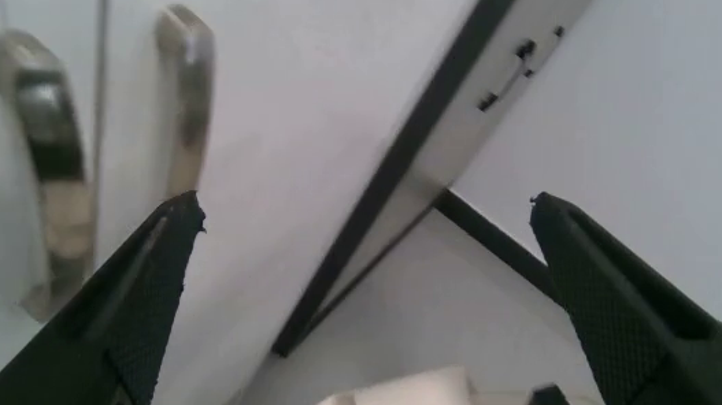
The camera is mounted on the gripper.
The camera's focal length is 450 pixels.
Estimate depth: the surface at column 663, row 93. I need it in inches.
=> approx. 39.3 inches
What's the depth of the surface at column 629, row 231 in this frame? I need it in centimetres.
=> approx. 114.8 centimetres
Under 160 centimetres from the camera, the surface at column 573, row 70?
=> yep
